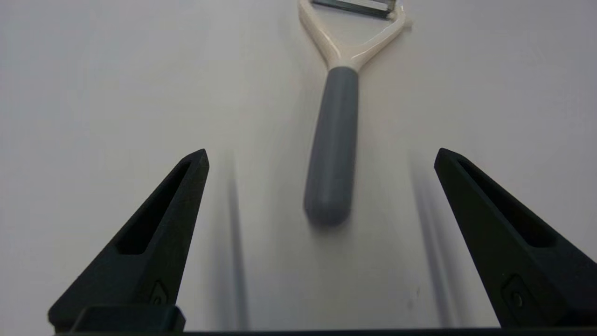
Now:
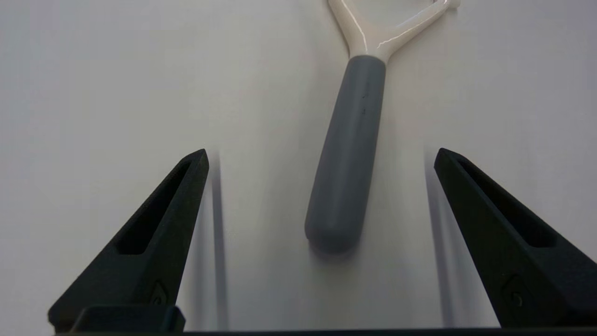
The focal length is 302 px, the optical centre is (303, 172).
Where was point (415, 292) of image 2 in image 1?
[403, 260]
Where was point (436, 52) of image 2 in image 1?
[399, 61]
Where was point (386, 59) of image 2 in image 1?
[358, 70]
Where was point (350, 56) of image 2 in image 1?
[328, 68]
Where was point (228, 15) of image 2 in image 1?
[227, 45]
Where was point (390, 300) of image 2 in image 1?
[382, 269]
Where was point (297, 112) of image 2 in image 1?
[289, 117]
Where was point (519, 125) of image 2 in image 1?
[474, 114]
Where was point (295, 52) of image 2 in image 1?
[283, 70]
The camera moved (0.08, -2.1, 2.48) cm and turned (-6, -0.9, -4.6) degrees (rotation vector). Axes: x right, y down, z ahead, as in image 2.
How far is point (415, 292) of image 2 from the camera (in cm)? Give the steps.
In image 1: (403, 260)
Lens distortion: small
With the camera's turn undone = (403, 260) rotated by (6, 0.9, 4.6) degrees = (400, 235)
Shift in y = 235 − 292 = -57 px
Pixels from centre = 235 − 172 = 63 px
Depth = (focal length × move down − pixels from centre × move ahead) / shift = (302 × (-2.1) − 63 × 2.48) / (-57) = (-634.2 − 156.24) / (-57) = -790.44 / (-57) = 13.9 cm
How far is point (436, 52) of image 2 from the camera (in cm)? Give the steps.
In image 1: (399, 61)
Lens distortion: small
With the camera's turn undone = (399, 61) rotated by (6, 0.9, 4.6) degrees = (419, 32)
Shift in y = 32 − 52 = -20 px
Pixels from centre = 32 − 172 = -140 px
Depth = (focal length × move down − pixels from centre × move ahead) / shift = (302 × (-2.1) − (-140) × 2.48) / (-20) = (-634.2 − (-347.2)) / (-20) = -287 / (-20) = 14.3 cm
